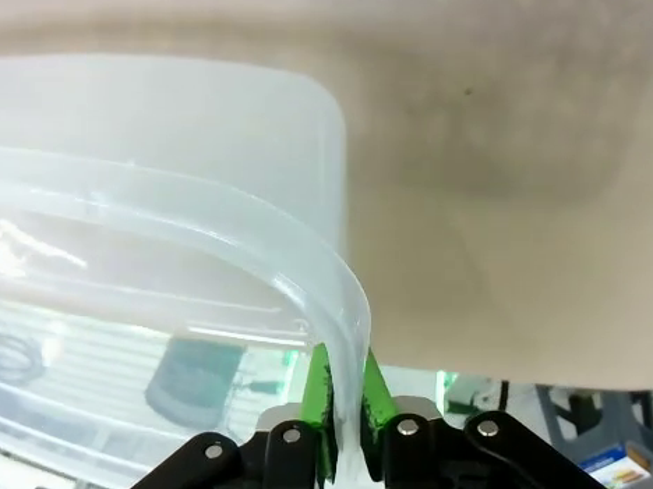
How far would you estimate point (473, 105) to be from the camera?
190 mm

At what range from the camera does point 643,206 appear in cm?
20.3

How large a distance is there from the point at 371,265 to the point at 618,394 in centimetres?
139.0

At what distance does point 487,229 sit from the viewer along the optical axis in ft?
0.742

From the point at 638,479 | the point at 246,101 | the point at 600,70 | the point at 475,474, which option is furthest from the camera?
the point at 638,479

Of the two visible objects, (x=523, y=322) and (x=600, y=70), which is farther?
(x=523, y=322)

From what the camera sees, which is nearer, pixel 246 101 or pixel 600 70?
pixel 600 70

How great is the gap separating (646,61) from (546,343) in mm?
167

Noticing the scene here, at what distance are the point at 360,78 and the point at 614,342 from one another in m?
0.209

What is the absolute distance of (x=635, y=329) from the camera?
9.91 inches

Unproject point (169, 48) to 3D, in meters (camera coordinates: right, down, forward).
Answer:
(-0.065, -0.082, 0.192)

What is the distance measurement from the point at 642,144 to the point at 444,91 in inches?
3.56

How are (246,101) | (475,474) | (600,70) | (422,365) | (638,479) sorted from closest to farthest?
1. (475,474)
2. (600,70)
3. (246,101)
4. (422,365)
5. (638,479)

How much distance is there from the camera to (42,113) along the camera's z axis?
218 millimetres

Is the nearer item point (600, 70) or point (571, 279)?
point (600, 70)

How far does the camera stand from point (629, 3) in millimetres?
150

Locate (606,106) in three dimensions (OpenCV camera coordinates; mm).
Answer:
(113, -57, 178)

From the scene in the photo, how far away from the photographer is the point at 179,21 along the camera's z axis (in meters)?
0.184

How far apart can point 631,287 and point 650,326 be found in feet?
0.129

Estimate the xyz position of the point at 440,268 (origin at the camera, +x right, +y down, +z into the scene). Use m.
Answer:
(0.056, 0.012, 0.245)

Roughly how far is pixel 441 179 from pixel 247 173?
3.34 inches

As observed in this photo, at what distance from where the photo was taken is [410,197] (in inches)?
8.74

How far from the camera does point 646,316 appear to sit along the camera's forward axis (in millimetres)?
244
